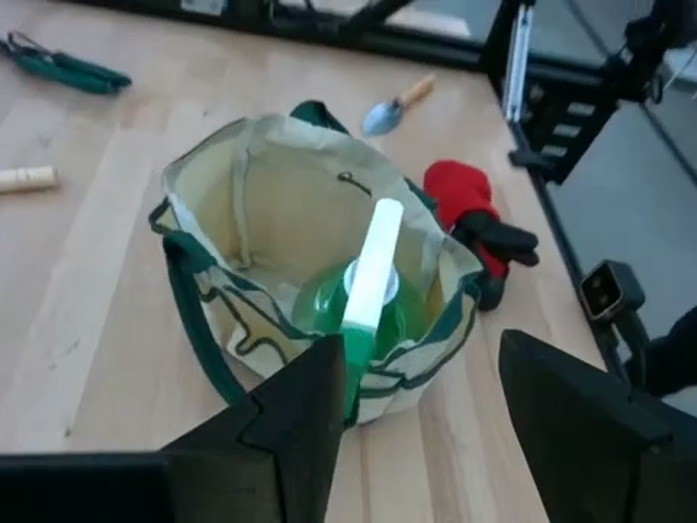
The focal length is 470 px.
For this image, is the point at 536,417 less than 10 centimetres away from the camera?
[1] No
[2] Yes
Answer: [2]
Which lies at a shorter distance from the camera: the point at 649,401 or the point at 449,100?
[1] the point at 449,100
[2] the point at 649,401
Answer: [2]
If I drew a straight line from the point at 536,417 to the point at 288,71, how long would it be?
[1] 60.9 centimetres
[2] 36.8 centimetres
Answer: [1]
